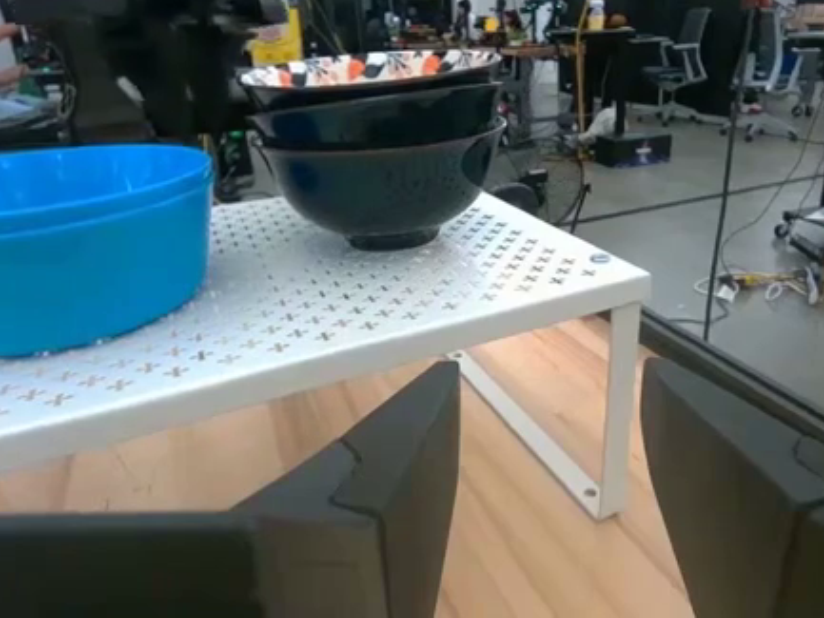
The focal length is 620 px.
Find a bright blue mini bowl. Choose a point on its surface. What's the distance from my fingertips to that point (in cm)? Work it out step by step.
Where the fingertips would meet: at (557, 383), depth ≈ 10.9 cm
Bright blue mini bowl: at (35, 291), depth ≈ 21.0 cm
Forward = object depth − fingertip depth = 21.0 − 10.9 = 10.1 cm
Right of the fingertips ≈ -17.0 cm
Down from the fingertips ≈ -1.4 cm
Distance = √(forward² + right² + down²) = √(10.1² + (-17.0)² + (-1.4)²) = 19.8 cm
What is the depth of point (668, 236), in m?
2.71
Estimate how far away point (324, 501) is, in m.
0.06
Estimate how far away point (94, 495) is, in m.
0.35
